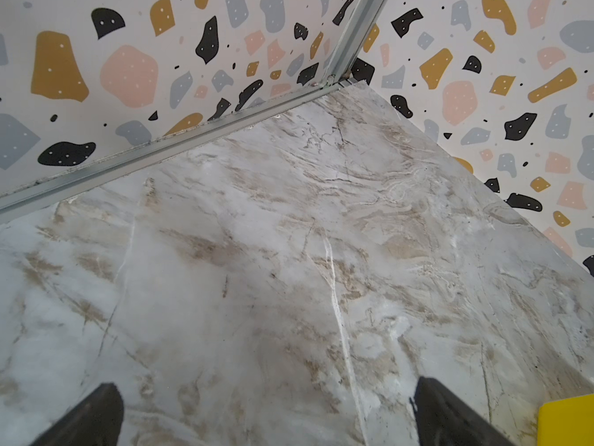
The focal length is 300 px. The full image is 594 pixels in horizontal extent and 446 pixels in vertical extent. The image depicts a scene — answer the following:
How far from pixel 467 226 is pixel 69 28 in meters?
0.449

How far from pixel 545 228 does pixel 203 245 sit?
21.45 inches

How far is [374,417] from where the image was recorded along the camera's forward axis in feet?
0.704

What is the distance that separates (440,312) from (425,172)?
206 millimetres

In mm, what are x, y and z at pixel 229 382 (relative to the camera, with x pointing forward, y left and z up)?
(185, 44, -96)

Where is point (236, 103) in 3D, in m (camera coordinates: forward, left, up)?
(0.404, 0.085, 0.152)

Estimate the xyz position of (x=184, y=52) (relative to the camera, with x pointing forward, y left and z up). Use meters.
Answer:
(0.287, 0.112, 0.157)

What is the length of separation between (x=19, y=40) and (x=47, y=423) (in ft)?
0.717

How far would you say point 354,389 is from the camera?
0.219 m

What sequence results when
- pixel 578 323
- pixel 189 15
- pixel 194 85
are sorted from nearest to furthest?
1. pixel 189 15
2. pixel 194 85
3. pixel 578 323

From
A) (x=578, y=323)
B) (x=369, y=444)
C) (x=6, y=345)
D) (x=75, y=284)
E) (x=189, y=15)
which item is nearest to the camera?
(x=6, y=345)

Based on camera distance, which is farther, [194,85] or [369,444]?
[194,85]

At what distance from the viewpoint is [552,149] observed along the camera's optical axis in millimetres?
465

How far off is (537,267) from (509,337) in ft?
0.487

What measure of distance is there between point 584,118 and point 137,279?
56.6 cm

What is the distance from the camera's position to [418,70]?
1.667 feet

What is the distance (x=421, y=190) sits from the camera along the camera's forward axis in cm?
40.6

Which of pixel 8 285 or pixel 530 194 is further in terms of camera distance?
pixel 530 194

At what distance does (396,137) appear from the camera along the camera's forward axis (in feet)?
1.513

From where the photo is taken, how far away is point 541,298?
1.249 feet

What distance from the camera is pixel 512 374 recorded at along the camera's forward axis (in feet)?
0.961

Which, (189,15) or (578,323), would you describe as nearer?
(189,15)

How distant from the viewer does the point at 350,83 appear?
498 millimetres
